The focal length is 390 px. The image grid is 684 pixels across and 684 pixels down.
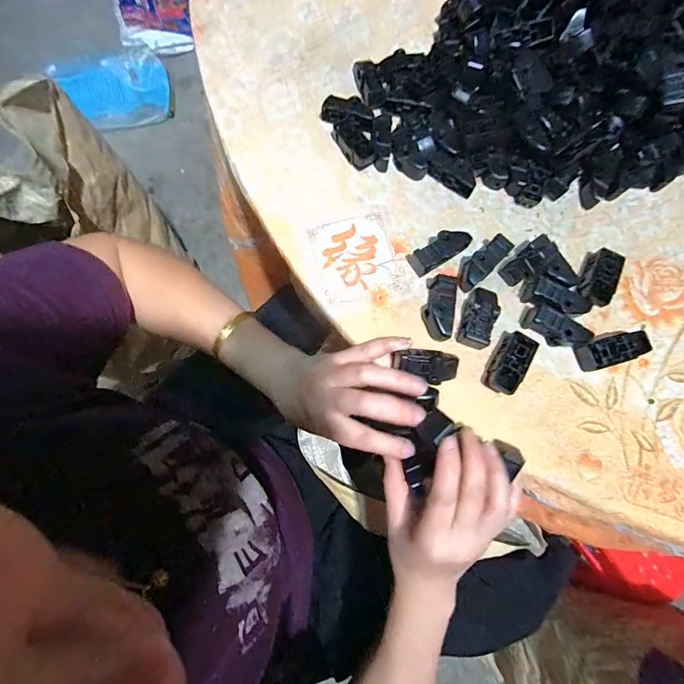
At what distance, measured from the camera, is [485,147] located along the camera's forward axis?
0.329 m

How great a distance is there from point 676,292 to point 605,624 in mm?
499

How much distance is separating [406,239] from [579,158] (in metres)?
0.158

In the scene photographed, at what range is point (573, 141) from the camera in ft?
1.023

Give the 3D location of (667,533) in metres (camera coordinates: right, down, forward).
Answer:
(0.248, 0.146, 0.285)

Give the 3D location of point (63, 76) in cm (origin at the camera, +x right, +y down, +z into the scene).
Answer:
(-78.9, -75.3, 113.3)

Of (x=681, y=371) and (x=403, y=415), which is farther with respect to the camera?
(x=681, y=371)

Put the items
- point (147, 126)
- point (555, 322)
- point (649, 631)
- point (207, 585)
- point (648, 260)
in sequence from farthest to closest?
point (147, 126)
point (649, 631)
point (648, 260)
point (555, 322)
point (207, 585)

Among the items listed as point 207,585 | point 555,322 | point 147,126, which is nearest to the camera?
point 207,585

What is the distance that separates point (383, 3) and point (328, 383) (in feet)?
1.228

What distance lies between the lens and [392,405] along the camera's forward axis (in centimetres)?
26.5

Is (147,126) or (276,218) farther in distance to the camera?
(147,126)

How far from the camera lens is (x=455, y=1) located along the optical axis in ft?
1.183

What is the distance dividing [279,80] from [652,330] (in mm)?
391

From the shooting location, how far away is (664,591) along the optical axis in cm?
53.1

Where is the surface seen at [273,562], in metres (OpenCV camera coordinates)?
(-0.056, 0.181, 0.312)

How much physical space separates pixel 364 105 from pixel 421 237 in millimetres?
127

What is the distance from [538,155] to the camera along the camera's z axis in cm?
31.9

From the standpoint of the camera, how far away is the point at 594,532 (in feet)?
1.157

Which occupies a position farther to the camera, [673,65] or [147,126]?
[147,126]

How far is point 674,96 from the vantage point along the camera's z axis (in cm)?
29.3

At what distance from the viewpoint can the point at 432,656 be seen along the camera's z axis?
31.1 cm

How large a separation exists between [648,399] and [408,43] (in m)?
0.385
